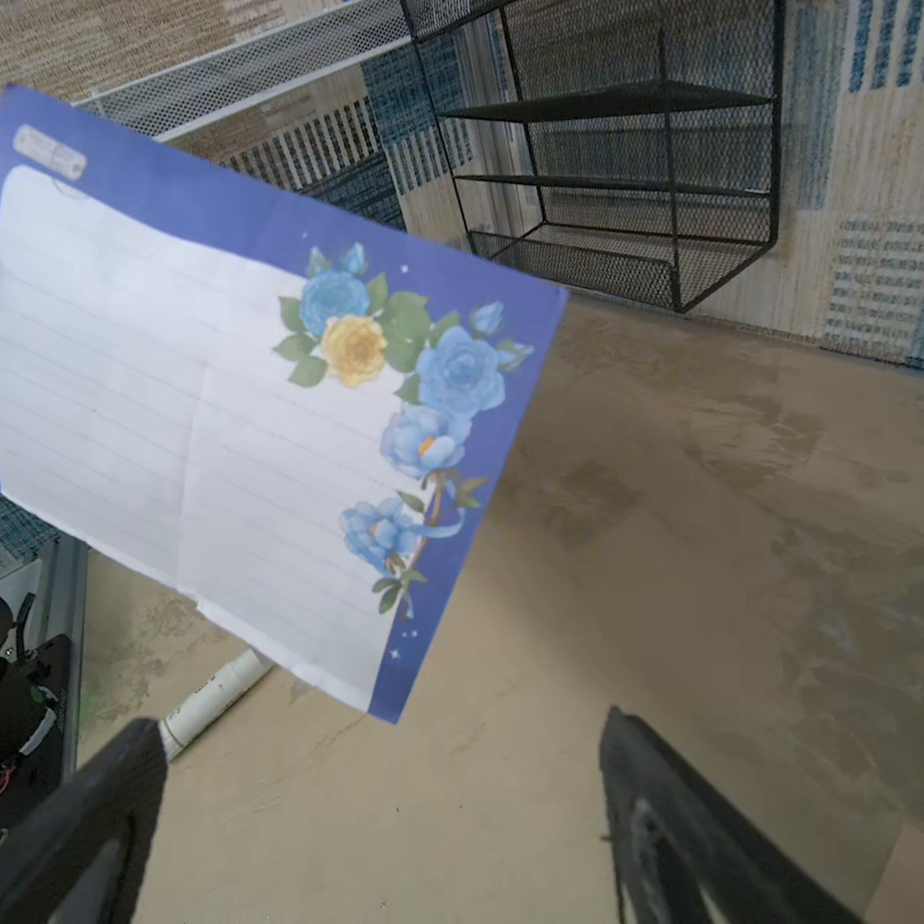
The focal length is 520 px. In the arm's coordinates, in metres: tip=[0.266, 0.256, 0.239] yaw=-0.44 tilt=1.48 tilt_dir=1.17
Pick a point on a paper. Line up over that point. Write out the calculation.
Paper: at (252, 376)
Where the gripper would land: below the picture
Gap right in the picture ≈ -0.022 m
Gap up in the picture ≈ 0.078 m
Picture right, in the arm's axes = (cos(yaw), sin(yaw)) = (cos(-0.44), sin(-0.44)) = (0.905, -0.426)
Picture up, in the arm's axes = (-sin(yaw), cos(yaw)) = (0.426, 0.905)
Move = gap right * picture right + gap up * picture up = -0.022 * (0.905, -0.426) + 0.078 * (0.426, 0.905) = (0.013, 0.080) m
New position = tip + move = (0.266, 0.256) + (0.013, 0.080) = (0.279, 0.336) m
Length of the move = sqrt(0.013^2 + 0.080^2) = 0.081 m
Lined up already (within 0.02 m)? 0.081 >= 0.02, so no
